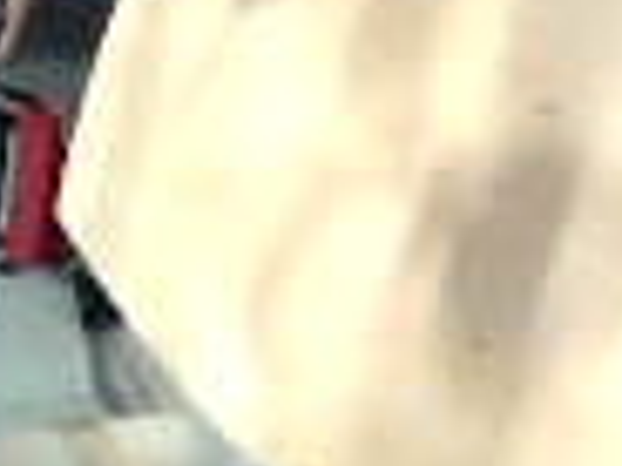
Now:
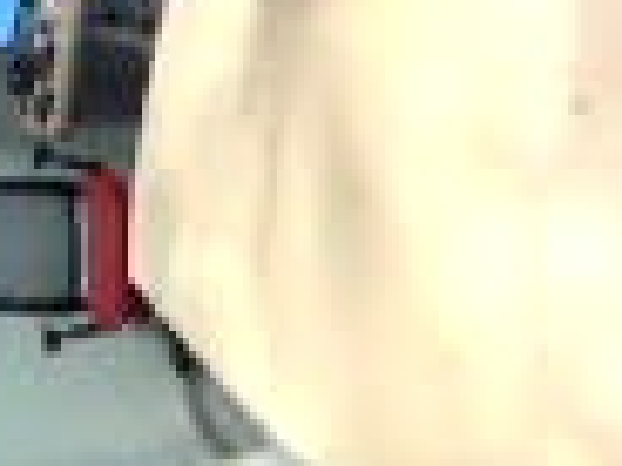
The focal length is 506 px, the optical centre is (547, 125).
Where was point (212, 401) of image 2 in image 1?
[116, 358]
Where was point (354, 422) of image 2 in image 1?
[272, 393]
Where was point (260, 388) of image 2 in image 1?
[190, 357]
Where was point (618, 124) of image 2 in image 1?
[573, 141]
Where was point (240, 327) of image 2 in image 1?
[177, 291]
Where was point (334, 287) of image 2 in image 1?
[271, 256]
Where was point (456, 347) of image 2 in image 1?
[384, 332]
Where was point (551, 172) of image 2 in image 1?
[501, 176]
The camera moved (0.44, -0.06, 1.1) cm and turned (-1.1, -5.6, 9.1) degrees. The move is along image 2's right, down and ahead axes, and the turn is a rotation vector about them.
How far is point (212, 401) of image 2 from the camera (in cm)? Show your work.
Same point in image 1: (116, 358)
Lens distortion: too large to triangulate
Estimated depth ≈ 163.1 cm
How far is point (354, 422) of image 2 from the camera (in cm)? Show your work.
Same point in image 1: (272, 393)
Lens distortion: too large to triangulate
Estimated depth ≈ 31.0 cm
